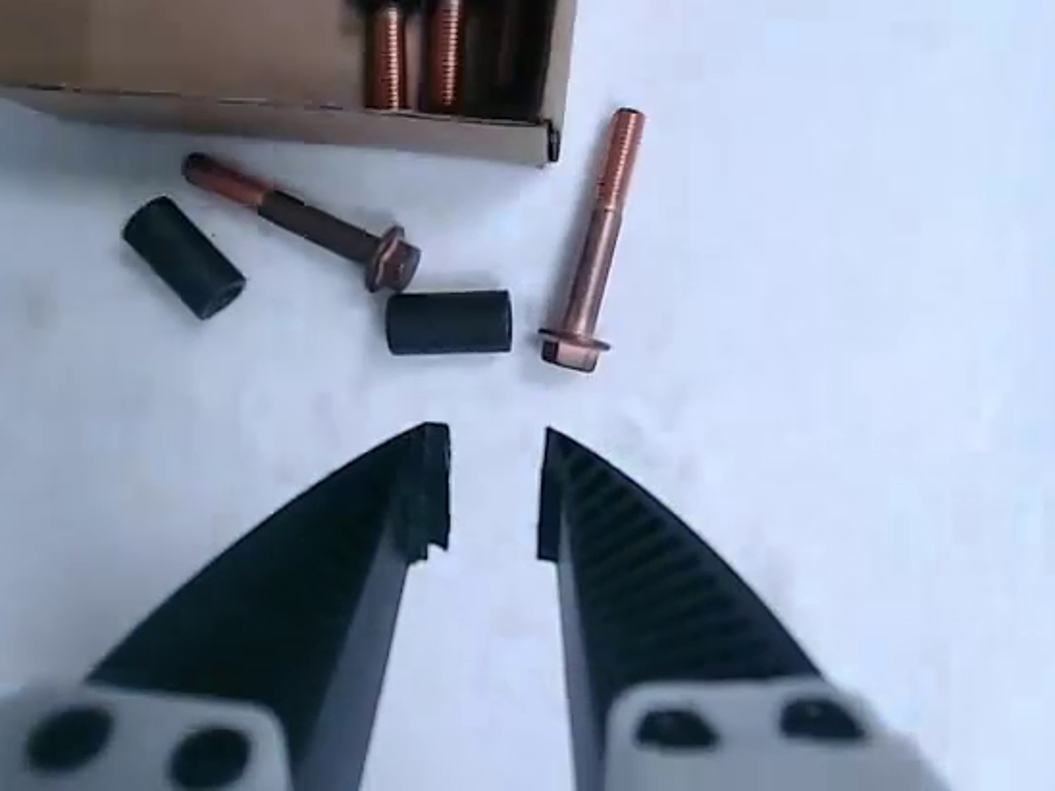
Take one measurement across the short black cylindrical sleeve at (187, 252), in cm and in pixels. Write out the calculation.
Physical size: about 1.7 cm
Edges: (162, 278), (205, 236)
Apparent size = sqrt((205 - 162)^2 + (278 - 236)^2) = 60 px
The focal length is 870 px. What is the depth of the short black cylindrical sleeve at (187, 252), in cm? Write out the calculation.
Depth = focal length * physical size / apparent size = 870 * 1.7 / 60 = 24.6 cm
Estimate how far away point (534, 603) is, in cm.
25.7
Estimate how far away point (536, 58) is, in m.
0.24
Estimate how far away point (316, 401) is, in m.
0.26
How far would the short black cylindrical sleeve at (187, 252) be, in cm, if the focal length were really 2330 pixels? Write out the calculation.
Depth = focal length * physical size / apparent size = 2330 * 1.7 / 60 = 66.0 cm
